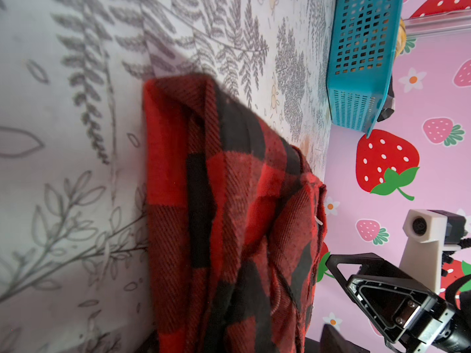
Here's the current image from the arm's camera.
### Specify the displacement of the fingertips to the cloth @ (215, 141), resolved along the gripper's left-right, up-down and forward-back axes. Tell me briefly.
Roughly 0.9 cm left, 7.4 cm up and 0.8 cm forward.

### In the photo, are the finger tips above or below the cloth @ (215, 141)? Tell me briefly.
The finger tips appear below the cloth @ (215, 141) in the photo.

